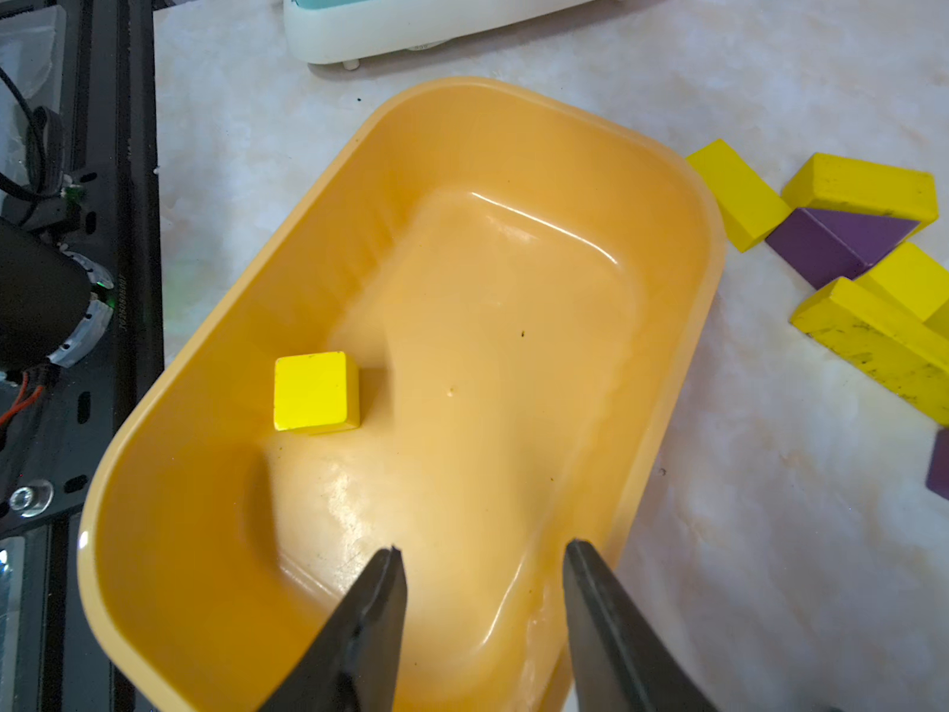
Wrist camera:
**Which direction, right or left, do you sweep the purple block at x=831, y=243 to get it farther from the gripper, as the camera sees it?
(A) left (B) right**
B

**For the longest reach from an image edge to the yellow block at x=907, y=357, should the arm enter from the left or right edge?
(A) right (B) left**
B

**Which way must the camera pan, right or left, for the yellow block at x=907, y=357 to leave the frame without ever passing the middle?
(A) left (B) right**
A

